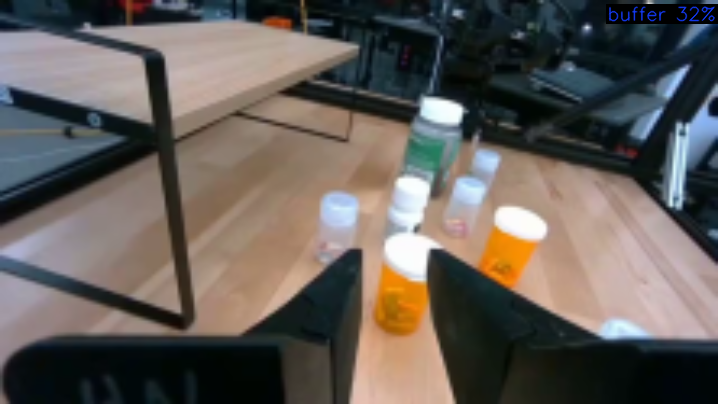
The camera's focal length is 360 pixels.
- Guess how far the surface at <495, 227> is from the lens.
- About 33.0 centimeters.
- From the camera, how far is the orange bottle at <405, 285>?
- About 24.7 centimeters.
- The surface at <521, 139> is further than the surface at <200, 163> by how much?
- About 29.7 centimeters.
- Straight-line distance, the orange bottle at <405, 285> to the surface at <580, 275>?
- About 25.8 centimeters.
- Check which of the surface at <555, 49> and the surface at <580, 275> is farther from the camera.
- The surface at <555, 49>.
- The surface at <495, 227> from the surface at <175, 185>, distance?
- About 26.2 centimeters.
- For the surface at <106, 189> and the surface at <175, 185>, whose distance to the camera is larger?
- The surface at <106, 189>.
